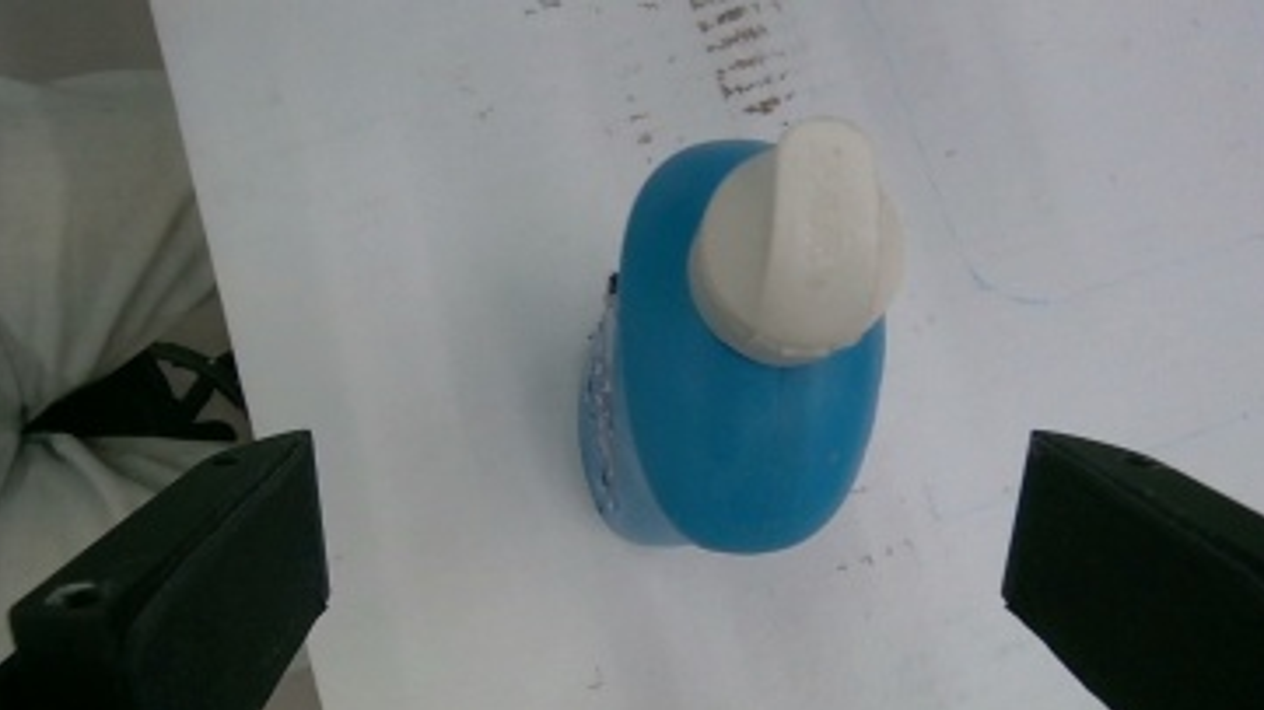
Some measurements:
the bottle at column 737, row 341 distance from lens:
12.4 centimetres
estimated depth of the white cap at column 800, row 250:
11.0 centimetres
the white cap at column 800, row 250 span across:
3.3 centimetres
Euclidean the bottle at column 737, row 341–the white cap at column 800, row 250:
2.0 centimetres
